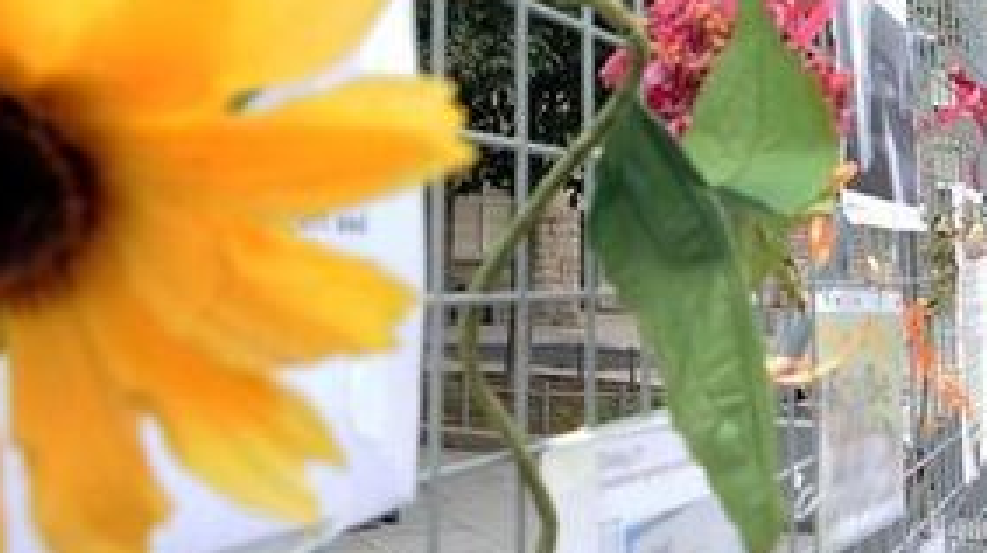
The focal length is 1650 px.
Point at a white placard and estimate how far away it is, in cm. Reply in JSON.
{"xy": [859, 411], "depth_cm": 182.9}
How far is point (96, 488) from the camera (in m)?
0.561
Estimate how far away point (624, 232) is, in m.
0.872
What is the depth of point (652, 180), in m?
0.867
